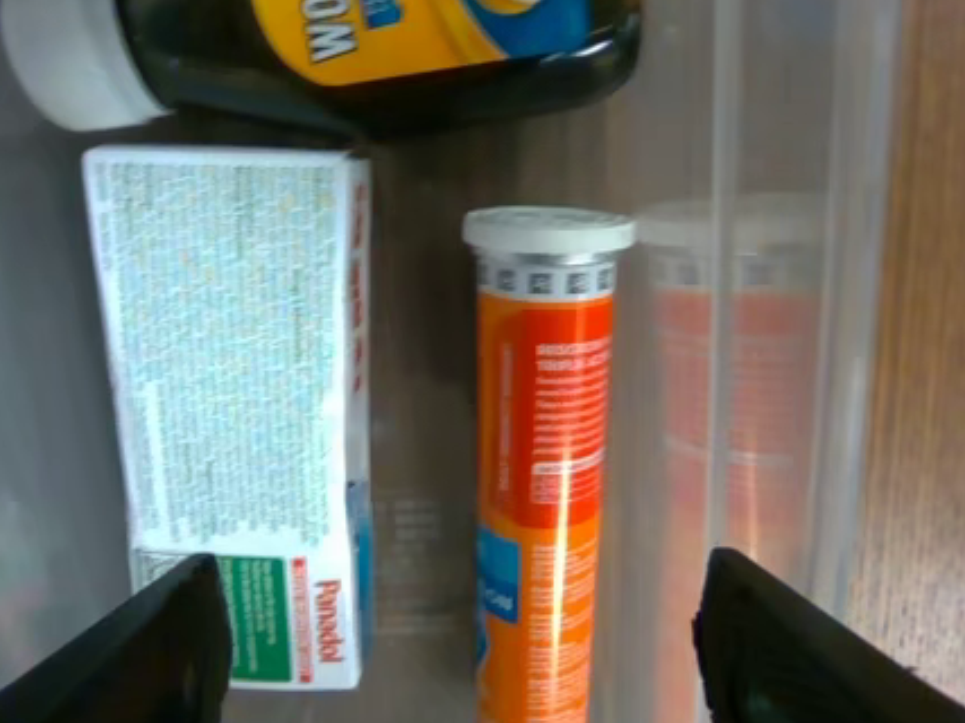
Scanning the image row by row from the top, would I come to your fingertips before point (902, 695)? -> Yes
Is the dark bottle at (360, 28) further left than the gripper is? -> Yes
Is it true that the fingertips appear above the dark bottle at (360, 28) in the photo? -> No
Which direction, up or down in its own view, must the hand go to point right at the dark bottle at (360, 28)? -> Up
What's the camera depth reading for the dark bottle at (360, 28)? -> 0.127 m
